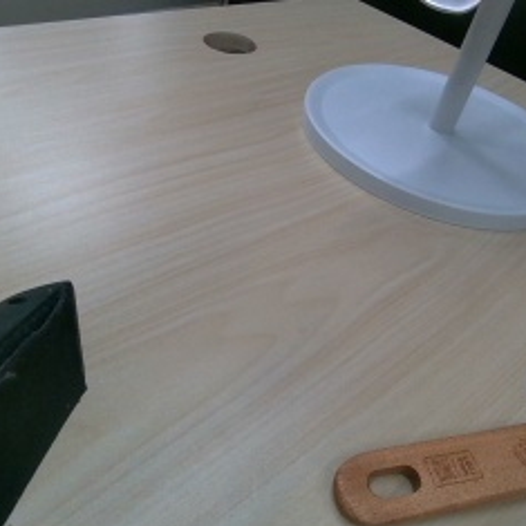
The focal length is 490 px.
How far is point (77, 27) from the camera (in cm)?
41.4
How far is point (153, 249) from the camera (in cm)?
24.3
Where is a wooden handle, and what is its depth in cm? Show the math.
Position in the image: (466, 471)
Endpoints: (465, 434), (477, 505)
Size in the image = sqrt((477 - 465)**2 + (505 - 434)**2) = 72 px
Real size ~ 2.5 cm
Depth = focal length * real size / size in the image = 490 * 2.5 / 72 = 17.0 cm
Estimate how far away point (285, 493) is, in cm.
16.9
